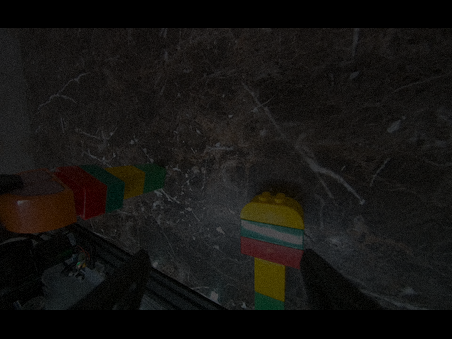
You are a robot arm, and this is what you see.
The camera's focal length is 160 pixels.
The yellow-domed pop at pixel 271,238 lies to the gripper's right.
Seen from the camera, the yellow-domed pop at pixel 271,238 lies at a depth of 6.4 inches.
